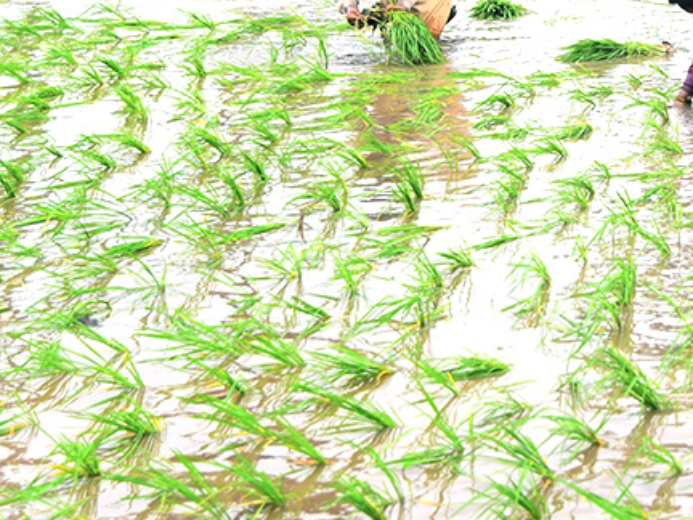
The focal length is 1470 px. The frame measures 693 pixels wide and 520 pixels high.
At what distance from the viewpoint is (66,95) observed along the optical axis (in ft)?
21.8

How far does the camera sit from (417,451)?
11.6 feet

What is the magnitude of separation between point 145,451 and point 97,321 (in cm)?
81

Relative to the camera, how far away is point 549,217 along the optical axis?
4.90m

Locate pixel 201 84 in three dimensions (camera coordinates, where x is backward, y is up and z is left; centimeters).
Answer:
(-657, 77, 63)

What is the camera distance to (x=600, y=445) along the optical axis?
3.47 meters

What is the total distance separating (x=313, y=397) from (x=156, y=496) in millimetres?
524

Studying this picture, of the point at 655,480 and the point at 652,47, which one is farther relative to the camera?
the point at 652,47

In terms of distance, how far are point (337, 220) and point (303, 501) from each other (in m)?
1.77

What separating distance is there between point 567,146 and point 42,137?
2110 mm

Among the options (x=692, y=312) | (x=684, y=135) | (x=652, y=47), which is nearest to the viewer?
(x=692, y=312)

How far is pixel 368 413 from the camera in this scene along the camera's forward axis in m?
3.58

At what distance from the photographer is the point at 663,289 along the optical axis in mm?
4280

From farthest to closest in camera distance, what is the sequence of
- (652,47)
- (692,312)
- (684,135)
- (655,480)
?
1. (652,47)
2. (684,135)
3. (692,312)
4. (655,480)

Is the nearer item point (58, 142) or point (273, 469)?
point (273, 469)

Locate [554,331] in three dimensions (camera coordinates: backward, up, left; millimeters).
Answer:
(-4092, -201, -581)

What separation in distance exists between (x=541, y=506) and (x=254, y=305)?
1412mm

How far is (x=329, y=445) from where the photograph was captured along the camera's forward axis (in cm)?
362

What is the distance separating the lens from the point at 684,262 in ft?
14.6

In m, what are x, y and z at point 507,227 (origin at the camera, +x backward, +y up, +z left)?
(-4.86, 0.11, -0.54)

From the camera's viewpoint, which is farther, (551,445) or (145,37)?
(145,37)

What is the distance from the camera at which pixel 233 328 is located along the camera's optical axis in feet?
13.7

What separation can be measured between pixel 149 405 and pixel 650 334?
135cm
